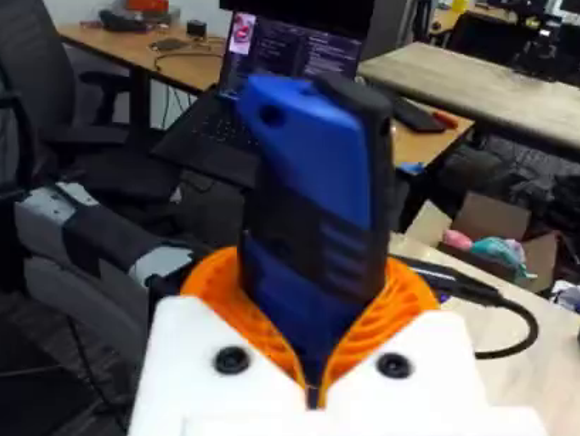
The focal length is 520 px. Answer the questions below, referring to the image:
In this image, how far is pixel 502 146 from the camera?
358.1 centimetres

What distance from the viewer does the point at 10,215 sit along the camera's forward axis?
481 mm

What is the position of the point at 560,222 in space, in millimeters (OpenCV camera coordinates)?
(1388, 22, 2632)

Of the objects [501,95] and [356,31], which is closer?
[356,31]

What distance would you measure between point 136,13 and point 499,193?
1.97 metres

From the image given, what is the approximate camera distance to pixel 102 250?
430 mm

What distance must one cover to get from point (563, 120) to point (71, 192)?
6.857 feet

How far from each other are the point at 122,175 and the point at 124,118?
41.20 inches

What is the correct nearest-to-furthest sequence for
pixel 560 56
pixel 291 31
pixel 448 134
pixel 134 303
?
1. pixel 134 303
2. pixel 291 31
3. pixel 448 134
4. pixel 560 56

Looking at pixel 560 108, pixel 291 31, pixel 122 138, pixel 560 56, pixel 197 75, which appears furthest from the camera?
pixel 560 56

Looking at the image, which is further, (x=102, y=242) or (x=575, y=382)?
(x=575, y=382)

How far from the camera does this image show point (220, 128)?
1.14 metres

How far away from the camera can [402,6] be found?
282.9 cm

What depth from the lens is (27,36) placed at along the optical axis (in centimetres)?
157.9

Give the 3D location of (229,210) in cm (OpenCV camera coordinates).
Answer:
(-29.7, -3.5, 253.9)

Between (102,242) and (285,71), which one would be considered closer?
(102,242)

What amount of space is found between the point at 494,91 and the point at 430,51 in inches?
23.30

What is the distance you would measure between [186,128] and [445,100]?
128.1cm

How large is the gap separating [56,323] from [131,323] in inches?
61.28

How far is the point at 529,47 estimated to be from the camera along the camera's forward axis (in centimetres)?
261.3

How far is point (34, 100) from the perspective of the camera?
155.3 centimetres

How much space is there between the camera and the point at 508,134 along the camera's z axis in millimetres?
1984

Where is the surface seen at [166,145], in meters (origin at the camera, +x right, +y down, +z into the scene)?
(-0.259, -0.153, 1.097)
